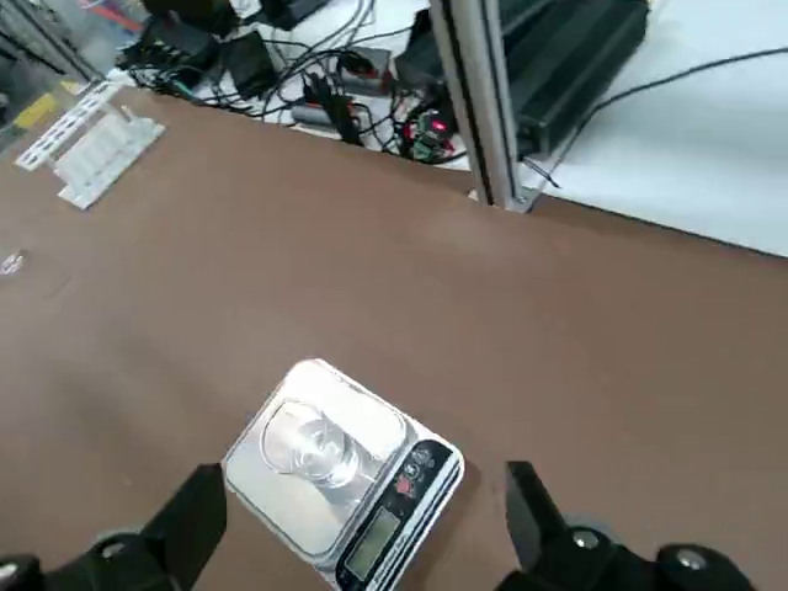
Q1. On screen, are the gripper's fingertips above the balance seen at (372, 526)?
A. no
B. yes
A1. B. yes

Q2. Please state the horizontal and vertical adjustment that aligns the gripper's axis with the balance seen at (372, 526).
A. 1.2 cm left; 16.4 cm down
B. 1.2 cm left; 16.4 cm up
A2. A. 1.2 cm left; 16.4 cm down

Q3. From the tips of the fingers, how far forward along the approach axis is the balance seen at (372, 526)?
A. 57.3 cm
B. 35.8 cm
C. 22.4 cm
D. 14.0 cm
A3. C. 22.4 cm

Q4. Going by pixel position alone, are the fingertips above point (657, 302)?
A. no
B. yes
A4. A. no

